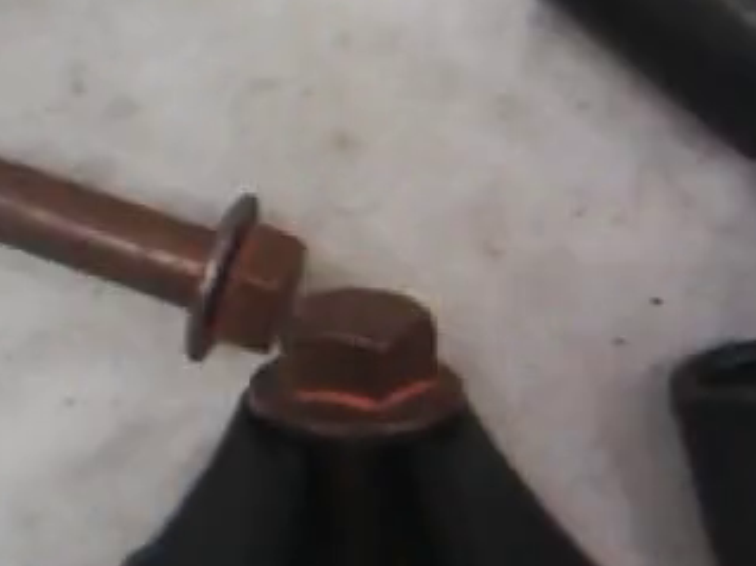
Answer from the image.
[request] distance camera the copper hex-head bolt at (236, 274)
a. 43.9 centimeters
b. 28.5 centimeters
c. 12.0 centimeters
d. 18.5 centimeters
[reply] c.
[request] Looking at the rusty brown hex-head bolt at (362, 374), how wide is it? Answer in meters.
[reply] 0.016 meters
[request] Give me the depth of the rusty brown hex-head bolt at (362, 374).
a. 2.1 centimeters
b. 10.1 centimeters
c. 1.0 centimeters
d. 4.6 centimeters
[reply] b.
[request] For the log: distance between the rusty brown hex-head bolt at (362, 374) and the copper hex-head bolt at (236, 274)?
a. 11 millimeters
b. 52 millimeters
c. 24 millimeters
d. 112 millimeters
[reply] c.
